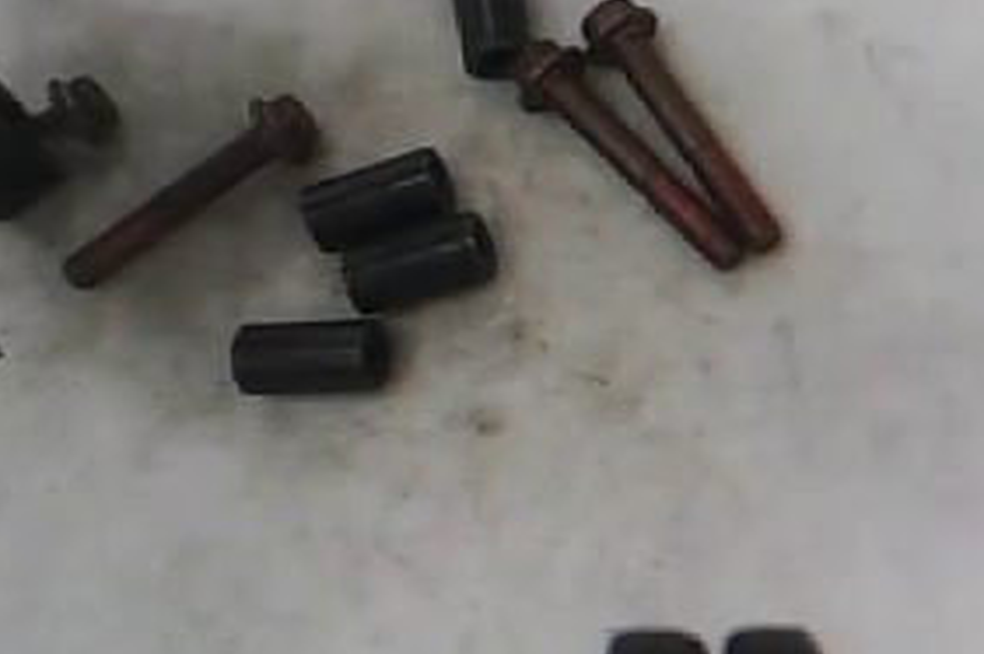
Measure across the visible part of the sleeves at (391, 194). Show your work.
True span: about 3.8 cm
Endpoints: (306, 227), (450, 173)
Apparent span = sqrt((450 - 306)^2 + (227 - 173)^2) = 154 px
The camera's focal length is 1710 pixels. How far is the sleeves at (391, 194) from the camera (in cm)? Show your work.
Distance = focal length * true span / apparent span = 1710 * 3.8 / 154 = 42.2 cm
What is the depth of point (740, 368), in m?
0.402
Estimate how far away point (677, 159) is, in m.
0.421
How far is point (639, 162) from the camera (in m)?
0.413
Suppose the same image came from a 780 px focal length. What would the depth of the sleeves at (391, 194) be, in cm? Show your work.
Distance = focal length * true span / apparent span = 780 * 3.8 / 154 = 19.2 cm
